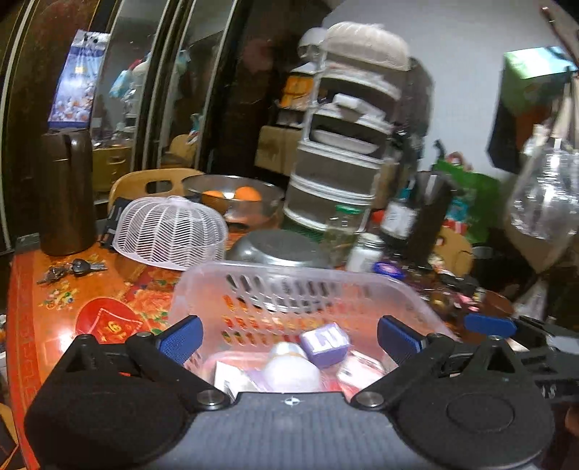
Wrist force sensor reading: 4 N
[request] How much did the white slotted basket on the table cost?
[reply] The photo doesn't show what the basket cost, so I can't tell.
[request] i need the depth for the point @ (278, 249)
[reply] Around 51.6 cm
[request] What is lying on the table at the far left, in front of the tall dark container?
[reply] A bunch of keys
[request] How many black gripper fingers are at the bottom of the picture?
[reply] Two
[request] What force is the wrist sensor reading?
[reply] 4 N
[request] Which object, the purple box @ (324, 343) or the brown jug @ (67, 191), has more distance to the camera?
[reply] The brown jug
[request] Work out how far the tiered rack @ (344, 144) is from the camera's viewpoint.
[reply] Around 61.2 cm
